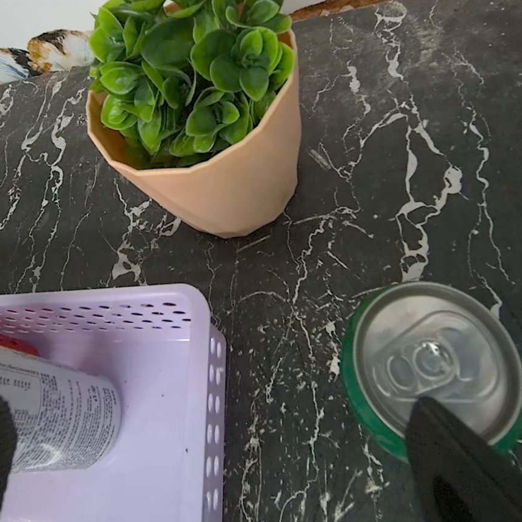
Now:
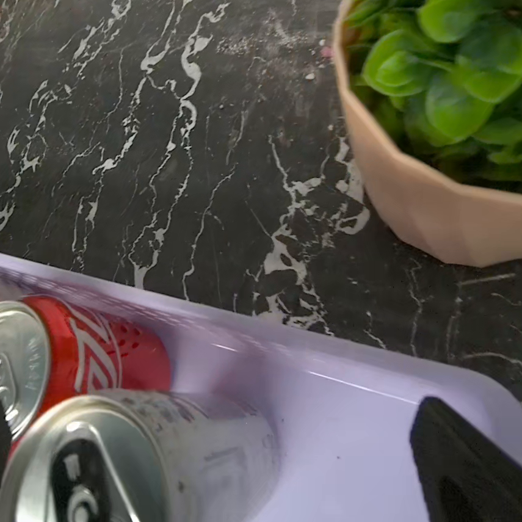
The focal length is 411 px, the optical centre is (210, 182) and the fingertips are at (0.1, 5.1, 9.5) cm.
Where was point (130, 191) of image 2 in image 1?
[15, 244]
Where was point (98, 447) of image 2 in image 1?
out of view
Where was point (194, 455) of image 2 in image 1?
out of view
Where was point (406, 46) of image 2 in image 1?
[117, 100]
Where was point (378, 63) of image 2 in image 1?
[107, 112]
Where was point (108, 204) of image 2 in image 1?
out of view
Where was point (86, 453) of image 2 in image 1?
out of view
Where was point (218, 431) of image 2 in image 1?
[25, 361]
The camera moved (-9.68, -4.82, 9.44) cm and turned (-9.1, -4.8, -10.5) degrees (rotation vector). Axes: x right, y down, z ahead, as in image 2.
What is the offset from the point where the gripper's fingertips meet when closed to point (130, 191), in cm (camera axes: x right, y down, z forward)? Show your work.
Match in image 1: (15, 244)
Lens distortion: small
With the camera's turn undone = (15, 244) rotated by (9.1, 4.8, 10.5) degrees = (55, 146)
Parallax in x = 55 − 130 = -75 px
Pixels from centre = 55 − 210 = -155 px
Depth = (focal length × move right − pixels from centre × move ahead) / parallax = (411 × (-9.68) − (-155) × 9.44) / (-75) = (-3978.48 − (-1463.2)) / (-75) = -2515.28 / (-75) = 33.5 cm
Right of the camera = (x − centre x) × depth / focal length = (130 − 210) × 33.5 / 411 = -6.5 cm
Down from the camera = (y − centre y) × depth / focal length = (191 − 182) × 33.5 / 411 = 0.7 cm
Offset = (right, down, depth) − fingertips = (-6.5, 0.7, 33.5) − (0.1, 5.1, 9.5) = (-6.6, -4.4, 24.0) cm
If I closed now, would that point be between the fingertips? no
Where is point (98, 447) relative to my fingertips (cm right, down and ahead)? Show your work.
Match in image 1: out of view, so can't triangulate
Depth ≈ 11.5 cm
Right of the camera ≈ -3.1 cm
Down from the camera ≈ 6.9 cm
Offset = (right, down, depth) − fingertips = (-3.1, 6.9, 11.5) − (0.1, 5.1, 9.5) = (-3.2, 1.8, 2.0) cm
If I closed now, would that point be between the fingertips? no
